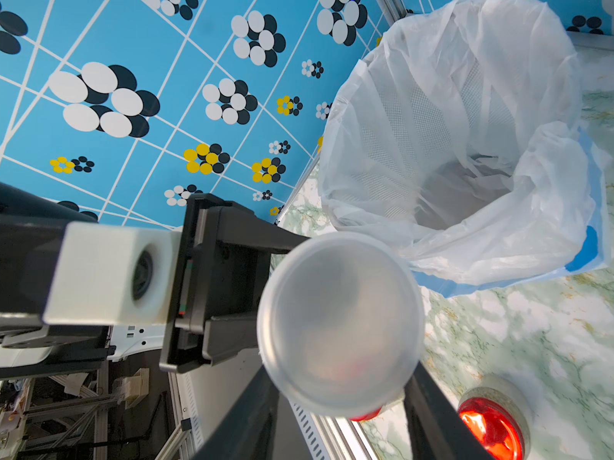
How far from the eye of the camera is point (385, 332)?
0.08 m

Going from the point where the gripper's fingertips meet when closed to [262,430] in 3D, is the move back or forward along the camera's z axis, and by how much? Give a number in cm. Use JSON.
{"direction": "back", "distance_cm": 1.9}

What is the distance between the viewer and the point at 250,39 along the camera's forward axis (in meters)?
0.56

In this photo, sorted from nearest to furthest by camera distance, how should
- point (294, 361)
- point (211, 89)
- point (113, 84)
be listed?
point (294, 361) < point (113, 84) < point (211, 89)

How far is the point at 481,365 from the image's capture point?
0.36 m

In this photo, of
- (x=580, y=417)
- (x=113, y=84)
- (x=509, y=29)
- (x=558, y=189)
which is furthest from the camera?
(x=113, y=84)

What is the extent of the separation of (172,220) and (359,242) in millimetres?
714

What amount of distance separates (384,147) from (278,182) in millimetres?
473

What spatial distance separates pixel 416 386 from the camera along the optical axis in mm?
79

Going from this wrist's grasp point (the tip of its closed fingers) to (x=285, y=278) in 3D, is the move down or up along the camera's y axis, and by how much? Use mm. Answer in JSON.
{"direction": "up", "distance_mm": 35}

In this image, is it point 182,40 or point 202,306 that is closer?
point 202,306

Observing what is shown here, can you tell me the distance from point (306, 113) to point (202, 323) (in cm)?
65.8

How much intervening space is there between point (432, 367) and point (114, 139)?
0.71 m

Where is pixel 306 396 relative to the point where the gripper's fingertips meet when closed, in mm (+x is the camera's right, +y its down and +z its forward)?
(-11, -2, -16)

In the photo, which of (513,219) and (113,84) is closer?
(513,219)

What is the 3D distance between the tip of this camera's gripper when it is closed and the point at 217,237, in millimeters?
104

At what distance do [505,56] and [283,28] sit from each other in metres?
0.49

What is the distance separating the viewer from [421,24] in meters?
0.25

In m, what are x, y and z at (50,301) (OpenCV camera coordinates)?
(-0.073, 0.019, 0.083)

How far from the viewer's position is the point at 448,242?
19.0cm

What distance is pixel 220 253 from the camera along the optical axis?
0.17 m

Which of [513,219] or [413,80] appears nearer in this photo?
[513,219]

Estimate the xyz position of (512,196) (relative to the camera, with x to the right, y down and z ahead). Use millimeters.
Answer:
(143, -21, 163)

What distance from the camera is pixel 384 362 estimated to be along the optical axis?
0.269 feet

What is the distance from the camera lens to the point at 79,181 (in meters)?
0.57

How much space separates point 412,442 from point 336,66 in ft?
2.48

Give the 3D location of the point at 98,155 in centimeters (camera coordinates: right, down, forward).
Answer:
(-41.0, -13.8, 55.7)
